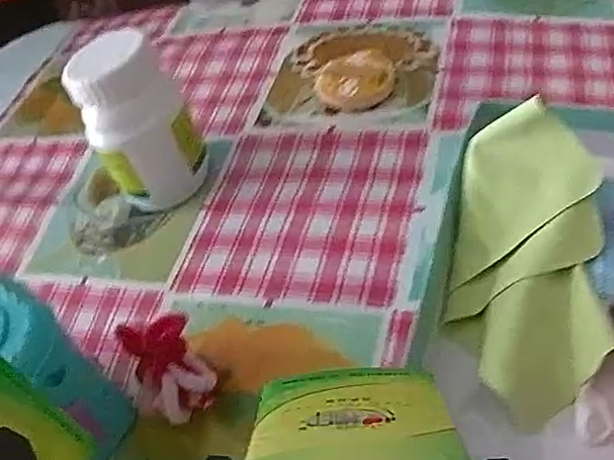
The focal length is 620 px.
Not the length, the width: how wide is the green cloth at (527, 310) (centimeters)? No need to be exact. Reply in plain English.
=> The green cloth at (527, 310) is roughly 6cm across.
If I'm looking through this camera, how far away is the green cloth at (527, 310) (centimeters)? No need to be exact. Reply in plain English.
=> The green cloth at (527, 310) is at a depth of 24cm.
